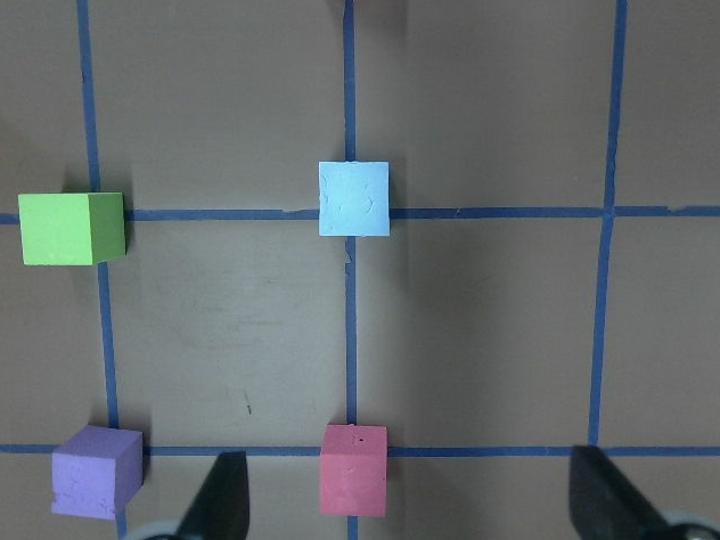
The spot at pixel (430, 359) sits 52 centimetres from the camera.
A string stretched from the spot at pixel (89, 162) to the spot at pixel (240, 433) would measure 30 centimetres.
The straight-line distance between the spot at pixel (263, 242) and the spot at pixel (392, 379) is 18 centimetres.
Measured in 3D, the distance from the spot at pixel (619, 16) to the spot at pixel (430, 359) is 36 centimetres.
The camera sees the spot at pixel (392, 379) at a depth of 52 centimetres.
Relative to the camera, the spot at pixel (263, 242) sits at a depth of 50 centimetres.
